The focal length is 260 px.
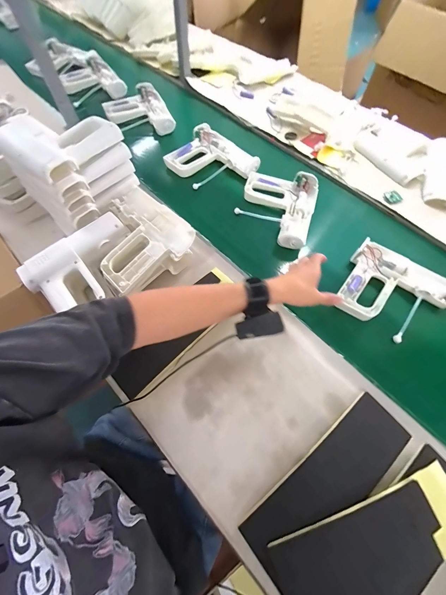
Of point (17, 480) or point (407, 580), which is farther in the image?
point (407, 580)

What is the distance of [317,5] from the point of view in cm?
110.9

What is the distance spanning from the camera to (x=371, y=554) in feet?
1.123

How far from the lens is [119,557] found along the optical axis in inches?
13.16

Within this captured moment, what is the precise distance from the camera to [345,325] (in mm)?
529

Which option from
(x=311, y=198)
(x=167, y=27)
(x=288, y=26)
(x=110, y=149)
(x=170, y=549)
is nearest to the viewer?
(x=170, y=549)

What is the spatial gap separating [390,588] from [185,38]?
1.335 metres

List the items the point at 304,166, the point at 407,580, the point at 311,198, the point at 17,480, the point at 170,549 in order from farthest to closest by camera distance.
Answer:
the point at 304,166, the point at 311,198, the point at 170,549, the point at 407,580, the point at 17,480

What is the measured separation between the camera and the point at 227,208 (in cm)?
69.2

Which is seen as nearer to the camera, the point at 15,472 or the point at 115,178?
the point at 15,472

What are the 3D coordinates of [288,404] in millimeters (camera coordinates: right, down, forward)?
(114, 188, 450)

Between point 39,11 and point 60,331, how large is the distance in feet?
6.797

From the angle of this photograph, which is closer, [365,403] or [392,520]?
[392,520]

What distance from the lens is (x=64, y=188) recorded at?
48.6cm

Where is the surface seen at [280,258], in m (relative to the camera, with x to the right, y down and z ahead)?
(0.143, -0.098, 0.638)

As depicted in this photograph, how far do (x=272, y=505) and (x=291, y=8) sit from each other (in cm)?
210.6

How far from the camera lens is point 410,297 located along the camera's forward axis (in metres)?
0.544

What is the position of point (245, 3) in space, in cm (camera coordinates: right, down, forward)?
(12.1, -156.2, 136.7)

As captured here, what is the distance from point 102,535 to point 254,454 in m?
0.230

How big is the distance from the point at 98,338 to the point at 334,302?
37.3 cm

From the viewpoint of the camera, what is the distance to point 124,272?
0.478 m

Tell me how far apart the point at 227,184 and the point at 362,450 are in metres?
0.660

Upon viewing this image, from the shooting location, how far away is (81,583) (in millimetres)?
263
